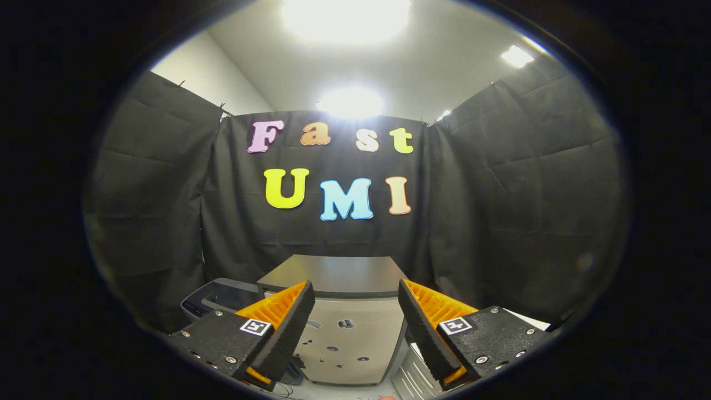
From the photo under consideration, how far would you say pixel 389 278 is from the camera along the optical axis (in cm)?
43.3

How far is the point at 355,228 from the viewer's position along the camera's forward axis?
117.7 cm

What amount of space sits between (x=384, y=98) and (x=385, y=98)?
0.058 ft

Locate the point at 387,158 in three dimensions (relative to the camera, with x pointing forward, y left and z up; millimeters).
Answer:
(1283, -194, 415)

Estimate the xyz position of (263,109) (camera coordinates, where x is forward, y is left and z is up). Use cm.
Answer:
(217.7, 155.8, 177.9)

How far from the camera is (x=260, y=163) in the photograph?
113.4cm

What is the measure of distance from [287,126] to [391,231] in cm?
119.0

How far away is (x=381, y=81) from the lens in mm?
1968

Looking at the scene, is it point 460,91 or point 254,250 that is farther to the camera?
point 460,91

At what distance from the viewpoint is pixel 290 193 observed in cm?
116.5

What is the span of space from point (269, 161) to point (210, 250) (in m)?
0.83

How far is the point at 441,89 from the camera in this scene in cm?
195.9

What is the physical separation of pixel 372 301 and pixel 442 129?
1347 mm

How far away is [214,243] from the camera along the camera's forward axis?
0.90 meters

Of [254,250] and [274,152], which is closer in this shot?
[254,250]

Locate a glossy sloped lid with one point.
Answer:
[219,297]

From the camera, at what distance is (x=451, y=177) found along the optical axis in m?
1.05

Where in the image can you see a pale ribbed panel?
[416, 373]

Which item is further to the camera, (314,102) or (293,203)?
(314,102)
